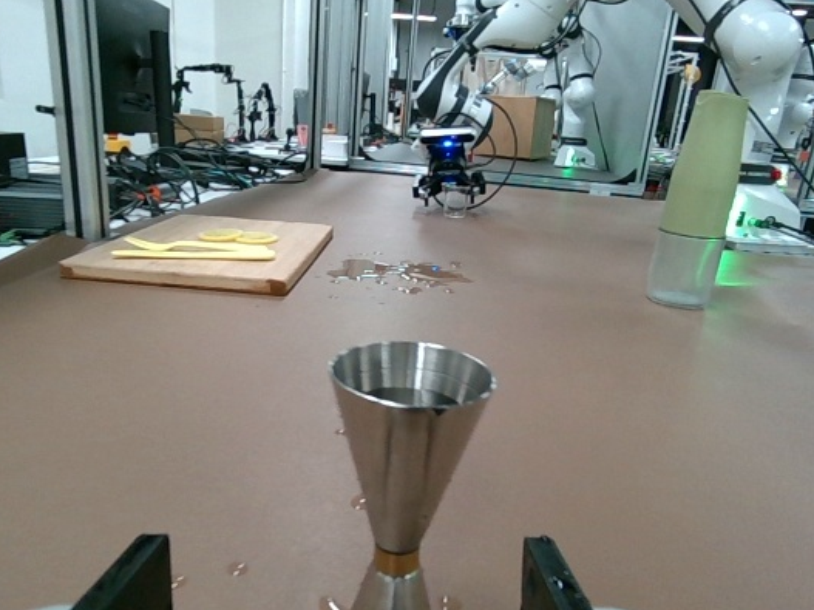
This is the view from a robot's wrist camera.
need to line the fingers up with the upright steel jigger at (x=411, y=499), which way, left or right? To reach the upright steel jigger at (x=411, y=499), the hand has to go right.
